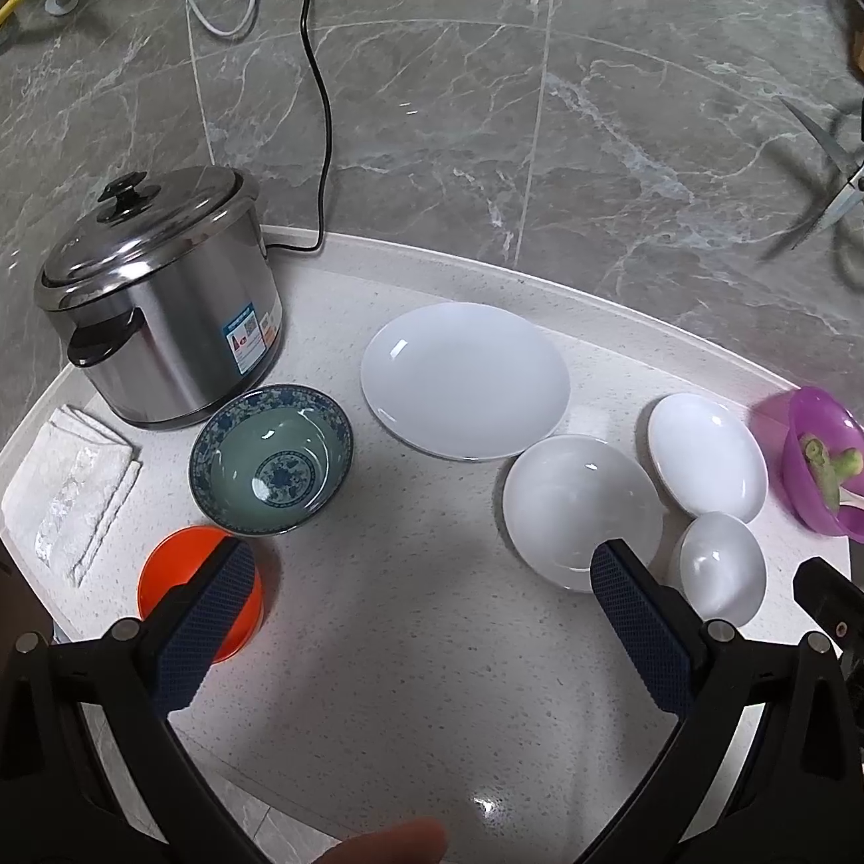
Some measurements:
Carrying the smaller white plate at [706, 454] to the small white bowl at [576, 493] means a horizontal move to the left in the frame.
The side of the image the smaller white plate at [706, 454] must move toward to reach the orange bowl at [181, 553] is the left.
To be in the horizontal centre of the wrist-camera image, the blue-patterned bowl at [274, 454] would need to be nudged to the right.
Measured against the blue-patterned bowl at [274, 454], the large white plate at [462, 379] falls to the right in the image.
